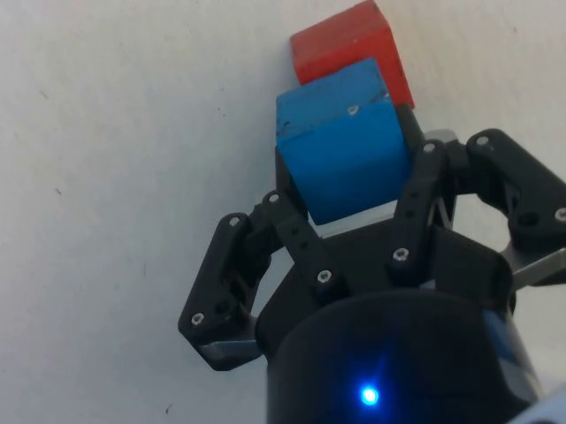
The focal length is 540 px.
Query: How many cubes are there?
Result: There are two cubes.
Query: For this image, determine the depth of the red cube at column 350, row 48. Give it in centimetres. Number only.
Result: 26.1
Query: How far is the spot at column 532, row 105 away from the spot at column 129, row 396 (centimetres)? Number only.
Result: 41.1
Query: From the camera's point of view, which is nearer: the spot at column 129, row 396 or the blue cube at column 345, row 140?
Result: blue cube at column 345, row 140
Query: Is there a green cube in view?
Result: No, there is no green cube in view.
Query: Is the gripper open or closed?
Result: Closed around an object
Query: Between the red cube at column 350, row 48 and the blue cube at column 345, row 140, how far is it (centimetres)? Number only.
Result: 8.2
